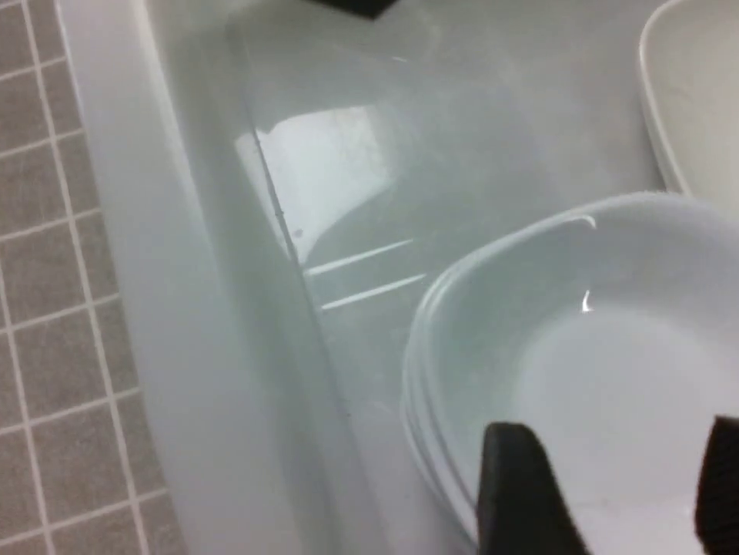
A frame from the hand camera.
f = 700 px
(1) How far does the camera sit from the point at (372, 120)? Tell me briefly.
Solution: Around 35.3 centimetres.
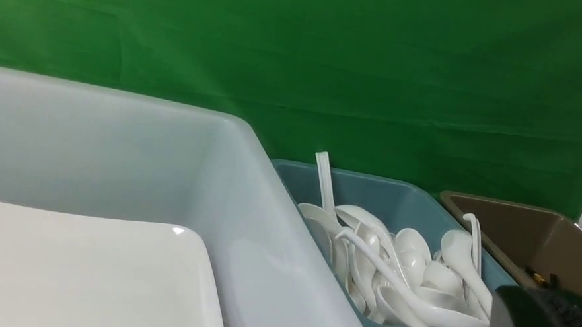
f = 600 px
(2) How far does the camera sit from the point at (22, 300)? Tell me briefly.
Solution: Around 44.8 centimetres.
